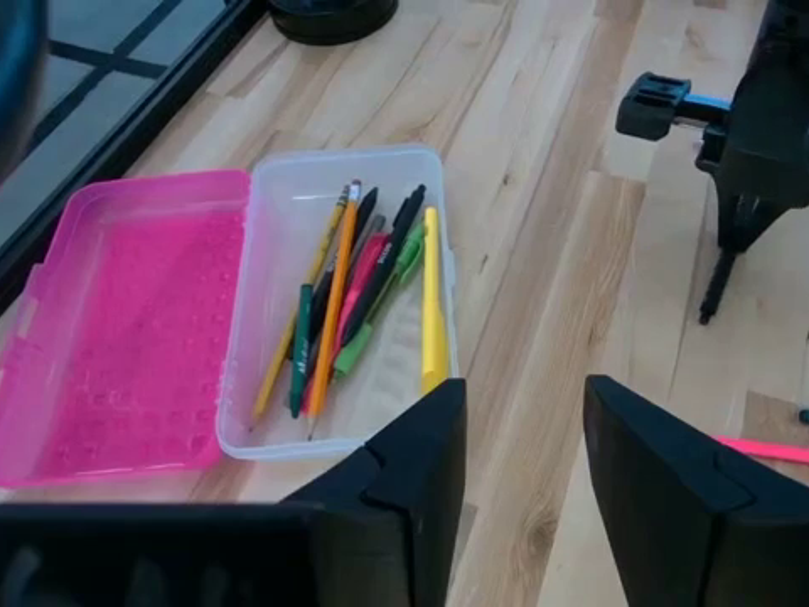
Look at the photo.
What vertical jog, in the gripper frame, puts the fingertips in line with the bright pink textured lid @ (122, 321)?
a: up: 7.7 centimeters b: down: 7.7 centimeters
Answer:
b
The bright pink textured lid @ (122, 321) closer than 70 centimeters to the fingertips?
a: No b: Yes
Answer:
b
